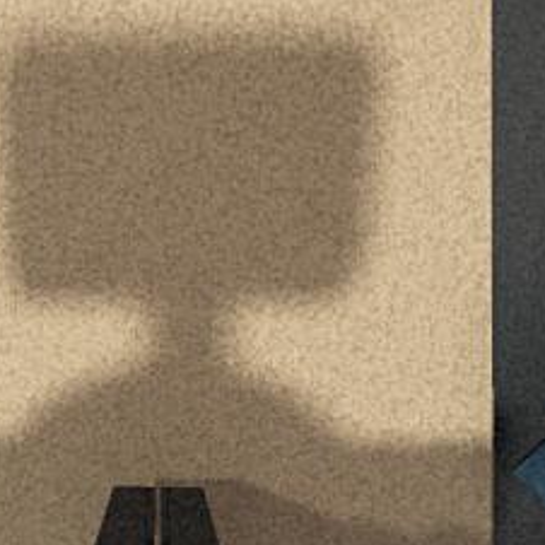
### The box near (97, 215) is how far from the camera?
About 10.7 centimeters.

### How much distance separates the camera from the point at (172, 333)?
About 11.1 centimeters.

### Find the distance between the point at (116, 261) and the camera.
About 10.8 centimeters.

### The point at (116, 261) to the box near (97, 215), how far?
About 0.8 centimeters.

